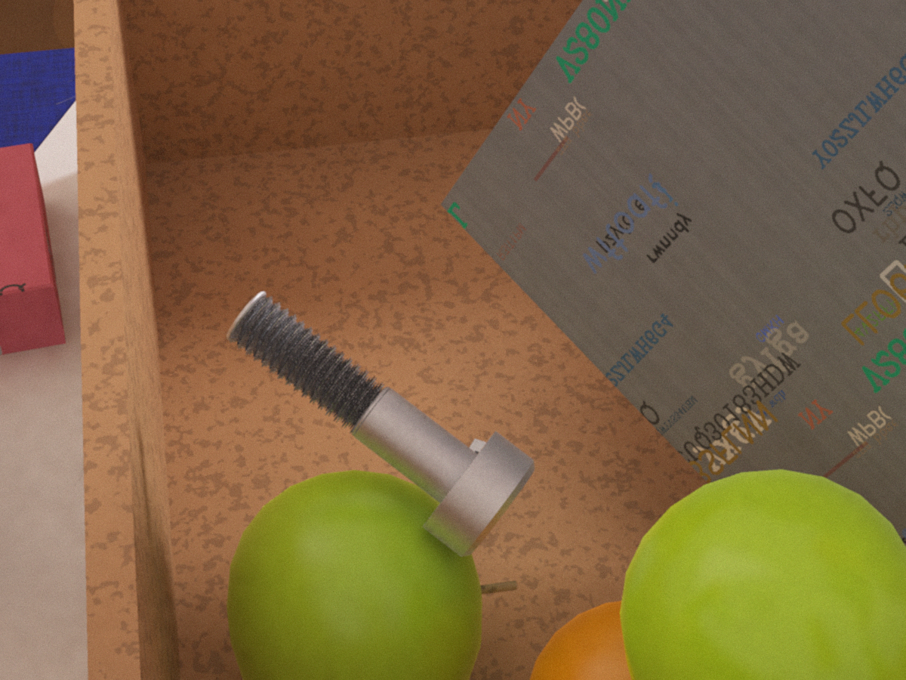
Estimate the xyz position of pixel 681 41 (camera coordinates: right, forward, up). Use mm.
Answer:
(55, 412, 72)

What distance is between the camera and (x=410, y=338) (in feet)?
1.905

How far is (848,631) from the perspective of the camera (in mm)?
346

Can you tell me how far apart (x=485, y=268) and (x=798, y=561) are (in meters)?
0.272

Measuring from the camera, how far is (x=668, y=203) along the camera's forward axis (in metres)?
0.438

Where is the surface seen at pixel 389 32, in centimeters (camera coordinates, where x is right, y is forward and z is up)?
(-2.3, 62.5, 11.2)

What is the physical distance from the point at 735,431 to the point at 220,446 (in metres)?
0.173

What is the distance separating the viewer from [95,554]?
1.197 ft

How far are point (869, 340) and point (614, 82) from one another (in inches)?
3.54

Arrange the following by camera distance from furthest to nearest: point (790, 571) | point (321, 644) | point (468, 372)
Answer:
point (468, 372), point (321, 644), point (790, 571)

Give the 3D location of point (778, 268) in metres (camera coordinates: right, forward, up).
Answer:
(0.081, 0.426, 0.018)

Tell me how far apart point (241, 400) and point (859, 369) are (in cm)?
21.7

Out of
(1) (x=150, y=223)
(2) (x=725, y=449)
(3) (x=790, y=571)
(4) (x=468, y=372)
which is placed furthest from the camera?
(1) (x=150, y=223)

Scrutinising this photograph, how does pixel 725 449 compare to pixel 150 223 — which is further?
pixel 150 223

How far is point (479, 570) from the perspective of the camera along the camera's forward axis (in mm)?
509

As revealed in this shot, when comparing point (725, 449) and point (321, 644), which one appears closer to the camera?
point (321, 644)

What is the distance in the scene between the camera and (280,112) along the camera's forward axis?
25.26 inches

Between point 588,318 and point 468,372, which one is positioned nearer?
point 588,318

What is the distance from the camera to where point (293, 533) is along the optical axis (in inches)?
16.94

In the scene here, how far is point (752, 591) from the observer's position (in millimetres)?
349

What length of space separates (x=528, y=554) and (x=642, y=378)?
2.94 inches

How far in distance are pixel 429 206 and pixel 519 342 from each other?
7.8cm

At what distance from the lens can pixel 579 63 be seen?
0.435m
